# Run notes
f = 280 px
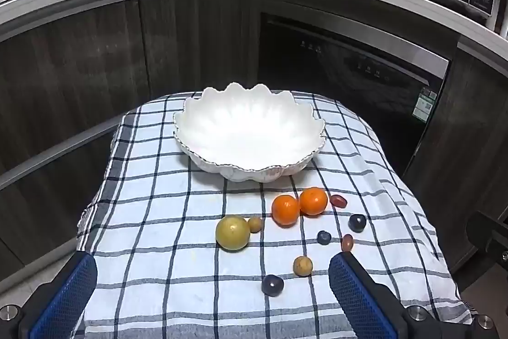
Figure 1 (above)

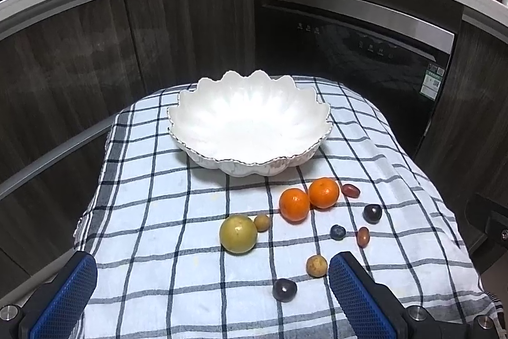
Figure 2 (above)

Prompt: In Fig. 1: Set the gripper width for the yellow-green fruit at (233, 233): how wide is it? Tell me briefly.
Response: The span of the yellow-green fruit at (233, 233) from edge to edge is 47 mm.

